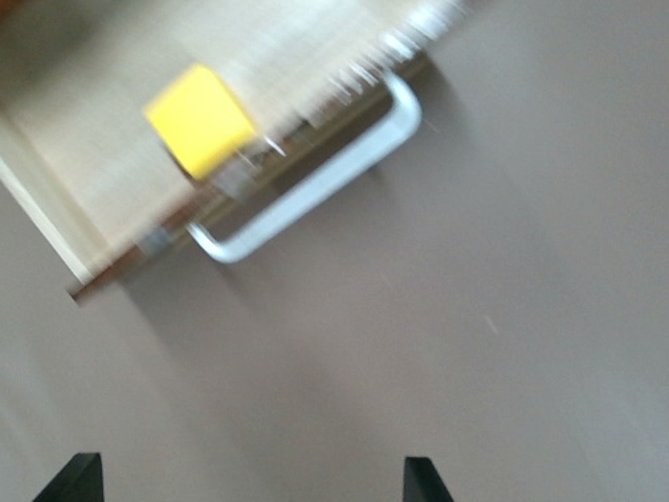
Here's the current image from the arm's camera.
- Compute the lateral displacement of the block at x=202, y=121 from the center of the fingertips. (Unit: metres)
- 0.045 metres left.
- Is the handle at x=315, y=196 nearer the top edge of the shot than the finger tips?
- Yes.
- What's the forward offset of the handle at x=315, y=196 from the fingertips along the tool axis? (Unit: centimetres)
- 20.9 centimetres.
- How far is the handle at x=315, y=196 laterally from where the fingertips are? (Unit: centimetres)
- 2.9 centimetres right.
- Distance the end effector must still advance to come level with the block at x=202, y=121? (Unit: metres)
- 0.180 metres.
